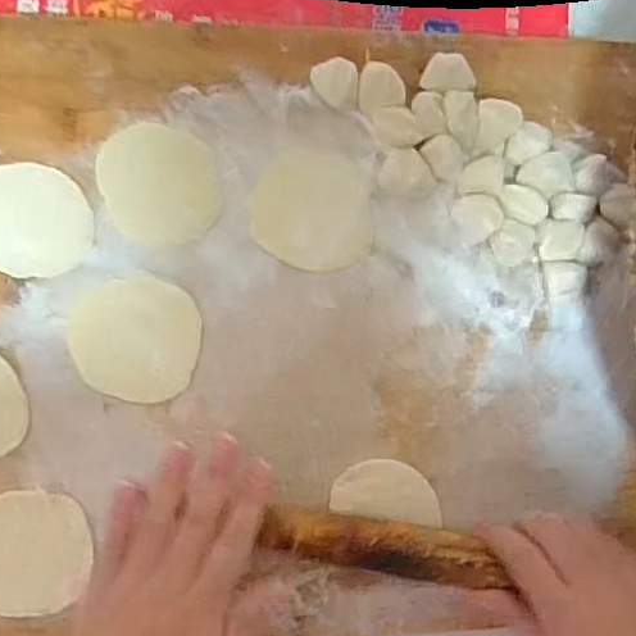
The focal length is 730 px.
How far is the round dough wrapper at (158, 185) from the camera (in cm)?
42.5
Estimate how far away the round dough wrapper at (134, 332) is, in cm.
42.2
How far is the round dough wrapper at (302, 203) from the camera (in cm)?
43.8
